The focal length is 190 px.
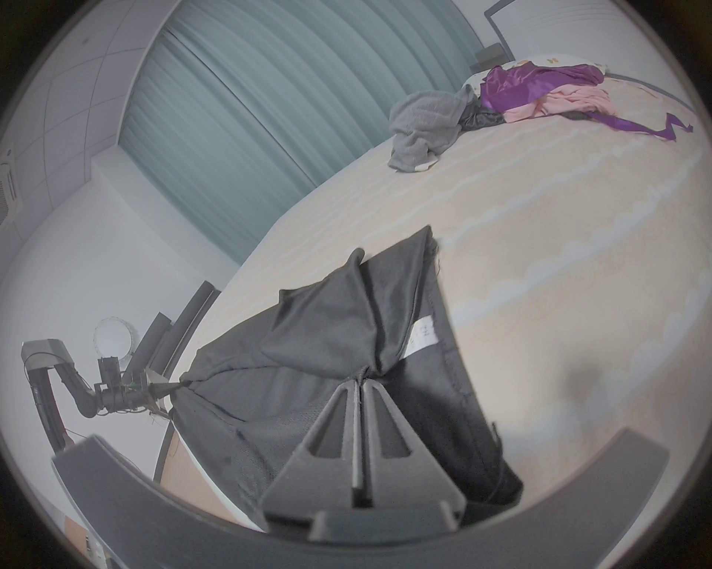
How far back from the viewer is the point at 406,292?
13.7 cm

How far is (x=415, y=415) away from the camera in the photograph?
8.4 centimetres

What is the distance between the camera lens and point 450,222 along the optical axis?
166 millimetres

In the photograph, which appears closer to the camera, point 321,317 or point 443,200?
point 321,317

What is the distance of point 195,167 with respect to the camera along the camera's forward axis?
1410 millimetres

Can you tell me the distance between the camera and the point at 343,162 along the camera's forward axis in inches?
53.75

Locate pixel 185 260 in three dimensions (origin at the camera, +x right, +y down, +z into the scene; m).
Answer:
(-2.005, -0.288, 1.811)

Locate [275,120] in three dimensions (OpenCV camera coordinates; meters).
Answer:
(-0.618, -1.270, 1.142)

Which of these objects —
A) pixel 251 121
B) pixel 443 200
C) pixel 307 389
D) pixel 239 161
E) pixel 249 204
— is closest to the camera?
pixel 307 389

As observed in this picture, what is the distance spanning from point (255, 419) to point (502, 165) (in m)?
0.379

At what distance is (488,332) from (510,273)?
43mm

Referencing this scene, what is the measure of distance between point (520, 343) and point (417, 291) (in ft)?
0.244

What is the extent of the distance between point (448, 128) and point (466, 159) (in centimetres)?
15.5

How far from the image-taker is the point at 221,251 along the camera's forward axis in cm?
221.1

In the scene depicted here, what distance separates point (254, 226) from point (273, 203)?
1.313 ft

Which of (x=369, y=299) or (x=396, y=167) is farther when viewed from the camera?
(x=396, y=167)

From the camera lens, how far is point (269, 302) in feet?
1.068

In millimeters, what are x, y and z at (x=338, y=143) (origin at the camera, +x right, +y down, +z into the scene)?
(-130, -1081, 1263)

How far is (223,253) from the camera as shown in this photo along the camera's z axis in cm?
223.7

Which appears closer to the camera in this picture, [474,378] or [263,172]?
[474,378]

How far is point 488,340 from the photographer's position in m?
0.090

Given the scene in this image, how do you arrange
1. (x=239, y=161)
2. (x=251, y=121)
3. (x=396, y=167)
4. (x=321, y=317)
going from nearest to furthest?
(x=321, y=317) → (x=396, y=167) → (x=251, y=121) → (x=239, y=161)

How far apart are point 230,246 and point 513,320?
8.763 ft
